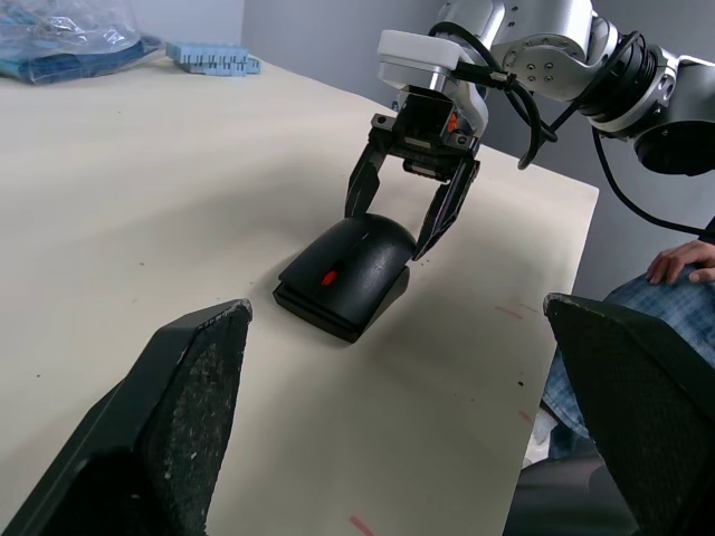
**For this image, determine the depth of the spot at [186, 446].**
2.6 inches

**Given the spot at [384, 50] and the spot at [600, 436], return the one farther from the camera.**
the spot at [384, 50]

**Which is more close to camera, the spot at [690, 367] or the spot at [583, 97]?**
the spot at [690, 367]

